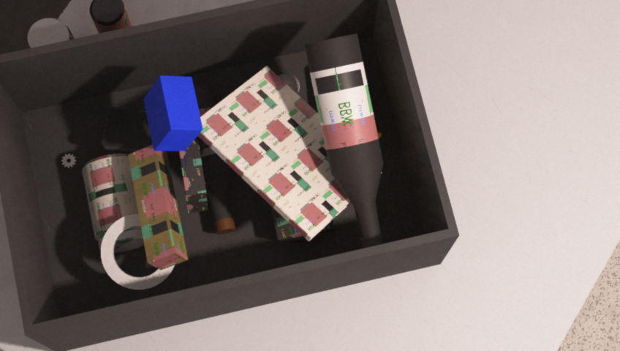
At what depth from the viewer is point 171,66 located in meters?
1.820

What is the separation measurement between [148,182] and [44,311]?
236 millimetres

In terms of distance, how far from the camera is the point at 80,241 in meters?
1.810

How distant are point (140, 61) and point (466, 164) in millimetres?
535

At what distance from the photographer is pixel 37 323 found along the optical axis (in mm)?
1561

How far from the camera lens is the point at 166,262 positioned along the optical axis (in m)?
1.655

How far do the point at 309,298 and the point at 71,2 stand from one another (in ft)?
2.048

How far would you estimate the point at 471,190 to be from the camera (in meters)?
1.839

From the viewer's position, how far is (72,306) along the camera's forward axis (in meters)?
1.785

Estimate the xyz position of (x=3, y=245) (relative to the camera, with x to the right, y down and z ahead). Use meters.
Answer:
(-0.475, 0.108, 1.811)

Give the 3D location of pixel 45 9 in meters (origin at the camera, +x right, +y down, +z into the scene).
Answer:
(-0.576, -0.362, 2.547)

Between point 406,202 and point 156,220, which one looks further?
point 406,202

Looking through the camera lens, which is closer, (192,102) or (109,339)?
(192,102)

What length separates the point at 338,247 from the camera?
1812mm

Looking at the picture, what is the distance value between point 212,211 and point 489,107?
18.69 inches

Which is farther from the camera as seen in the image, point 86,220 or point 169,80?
point 86,220

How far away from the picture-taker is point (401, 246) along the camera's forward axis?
1.592 metres
